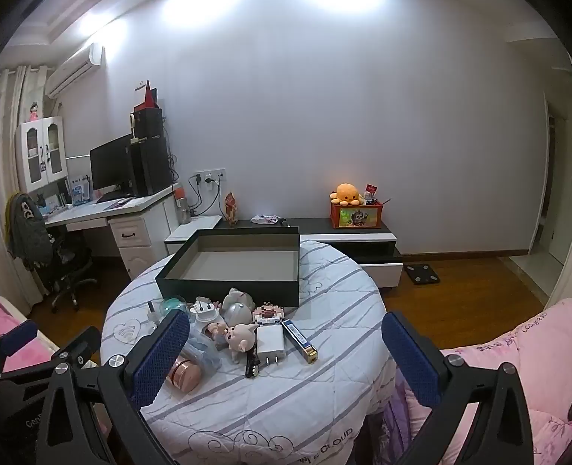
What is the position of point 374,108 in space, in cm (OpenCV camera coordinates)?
(60.7, -86.6, 134.6)

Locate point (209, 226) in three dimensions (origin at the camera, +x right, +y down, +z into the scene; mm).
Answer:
(-521, -47, 1519)

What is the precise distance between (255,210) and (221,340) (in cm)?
140.8

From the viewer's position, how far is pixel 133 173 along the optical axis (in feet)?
3.990

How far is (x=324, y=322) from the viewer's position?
353 mm

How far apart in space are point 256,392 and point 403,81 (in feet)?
6.126

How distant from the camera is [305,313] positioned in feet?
1.238

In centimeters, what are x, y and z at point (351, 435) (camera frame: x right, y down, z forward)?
(8.6, 25.9, 20.1)

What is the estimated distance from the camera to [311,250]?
1.878 feet

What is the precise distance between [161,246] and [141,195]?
1.209 feet

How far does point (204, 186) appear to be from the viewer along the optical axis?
159.6cm

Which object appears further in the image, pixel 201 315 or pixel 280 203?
pixel 280 203

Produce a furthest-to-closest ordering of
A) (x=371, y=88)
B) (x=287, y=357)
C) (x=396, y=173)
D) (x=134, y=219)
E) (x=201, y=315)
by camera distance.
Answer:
(x=396, y=173), (x=371, y=88), (x=134, y=219), (x=201, y=315), (x=287, y=357)

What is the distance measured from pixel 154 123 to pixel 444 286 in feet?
7.815

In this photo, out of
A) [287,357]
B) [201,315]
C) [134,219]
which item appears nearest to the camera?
[287,357]

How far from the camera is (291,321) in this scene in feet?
1.189

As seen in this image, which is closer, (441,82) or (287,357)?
(287,357)

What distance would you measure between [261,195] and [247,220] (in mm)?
203

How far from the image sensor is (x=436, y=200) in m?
1.572

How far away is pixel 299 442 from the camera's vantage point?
180mm

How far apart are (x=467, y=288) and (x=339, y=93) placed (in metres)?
1.726

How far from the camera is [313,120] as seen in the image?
1.409 meters

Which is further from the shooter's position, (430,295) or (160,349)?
(430,295)
